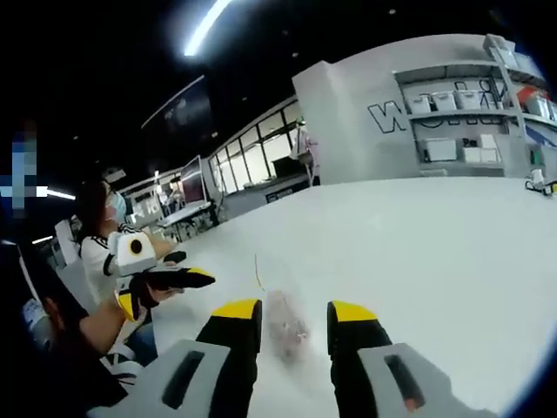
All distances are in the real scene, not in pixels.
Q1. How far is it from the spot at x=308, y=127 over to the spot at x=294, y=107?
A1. Approximately 3.8 ft

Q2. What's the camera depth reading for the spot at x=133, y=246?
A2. Approximately 0.7 ft

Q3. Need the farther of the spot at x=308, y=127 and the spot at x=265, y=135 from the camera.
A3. The spot at x=265, y=135

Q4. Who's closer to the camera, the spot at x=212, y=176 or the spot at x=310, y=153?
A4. The spot at x=310, y=153

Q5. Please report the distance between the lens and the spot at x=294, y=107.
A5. Approximately 11.4 ft

